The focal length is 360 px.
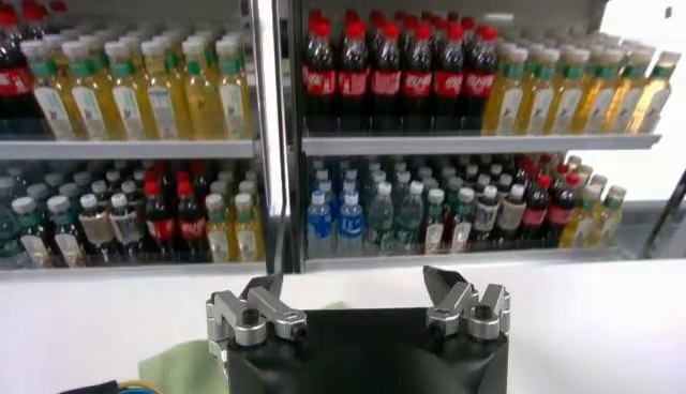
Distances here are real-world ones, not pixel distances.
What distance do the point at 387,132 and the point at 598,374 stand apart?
61.6 centimetres

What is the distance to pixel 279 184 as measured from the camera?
749mm

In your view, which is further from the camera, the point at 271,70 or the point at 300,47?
the point at 300,47

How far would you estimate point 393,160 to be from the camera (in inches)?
41.16

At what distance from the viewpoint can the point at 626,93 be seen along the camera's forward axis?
82.2 centimetres

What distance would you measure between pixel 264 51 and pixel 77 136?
0.481 meters

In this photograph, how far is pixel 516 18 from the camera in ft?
3.494

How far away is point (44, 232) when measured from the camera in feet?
2.807

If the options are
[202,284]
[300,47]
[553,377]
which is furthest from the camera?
[202,284]

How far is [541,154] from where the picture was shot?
1.037m

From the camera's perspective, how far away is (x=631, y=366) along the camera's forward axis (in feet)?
2.072

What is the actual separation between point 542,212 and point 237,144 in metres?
0.777

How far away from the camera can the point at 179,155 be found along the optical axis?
78.1 cm

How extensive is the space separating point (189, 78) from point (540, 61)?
2.507 feet

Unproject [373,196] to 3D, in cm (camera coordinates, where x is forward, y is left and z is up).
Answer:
(90.7, -6.7, 1.3)

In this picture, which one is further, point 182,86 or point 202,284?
point 202,284

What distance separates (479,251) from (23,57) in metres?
1.124

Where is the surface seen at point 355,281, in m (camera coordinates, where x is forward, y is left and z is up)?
(0.847, -0.019, -0.189)

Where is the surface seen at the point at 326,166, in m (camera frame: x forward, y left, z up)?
(1.059, 0.062, 0.104)

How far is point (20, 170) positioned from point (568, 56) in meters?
1.377

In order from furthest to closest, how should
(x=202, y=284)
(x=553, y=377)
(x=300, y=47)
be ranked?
(x=202, y=284) > (x=300, y=47) > (x=553, y=377)

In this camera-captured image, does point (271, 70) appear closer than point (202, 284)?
Yes

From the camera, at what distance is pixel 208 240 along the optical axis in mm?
898
